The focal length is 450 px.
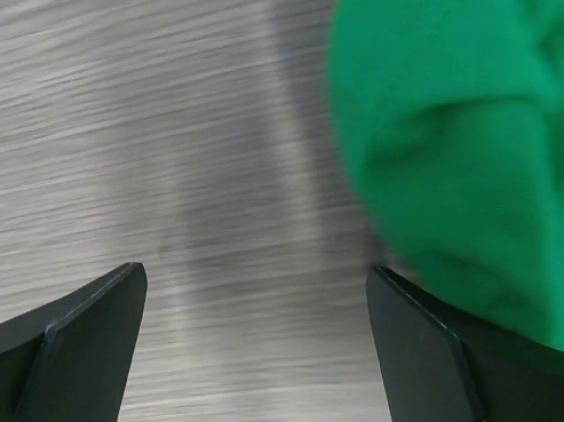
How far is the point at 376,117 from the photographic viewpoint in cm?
14.3

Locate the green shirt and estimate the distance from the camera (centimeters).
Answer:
[466, 119], 13.9 centimeters

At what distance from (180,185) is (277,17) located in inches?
2.52

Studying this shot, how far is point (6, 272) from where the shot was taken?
6.51 inches

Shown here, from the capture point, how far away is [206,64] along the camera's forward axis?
14.8 cm

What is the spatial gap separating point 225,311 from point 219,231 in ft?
0.097

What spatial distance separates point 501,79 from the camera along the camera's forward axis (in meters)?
0.135

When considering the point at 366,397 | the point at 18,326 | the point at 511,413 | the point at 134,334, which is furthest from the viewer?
the point at 366,397

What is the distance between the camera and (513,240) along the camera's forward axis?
0.470 feet

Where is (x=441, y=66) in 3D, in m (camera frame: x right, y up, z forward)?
(0.047, 0.043, 0.137)

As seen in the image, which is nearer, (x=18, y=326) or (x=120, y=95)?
(x=18, y=326)

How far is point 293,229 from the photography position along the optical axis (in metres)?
0.154

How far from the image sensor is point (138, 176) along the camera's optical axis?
15.6 cm

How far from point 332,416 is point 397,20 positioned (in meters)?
0.137

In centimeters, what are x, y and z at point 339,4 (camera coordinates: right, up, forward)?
(1.8, 6.5, 14.2)

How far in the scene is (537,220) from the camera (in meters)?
0.141

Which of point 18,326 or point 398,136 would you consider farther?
point 398,136

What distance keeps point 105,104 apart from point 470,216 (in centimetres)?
12.7
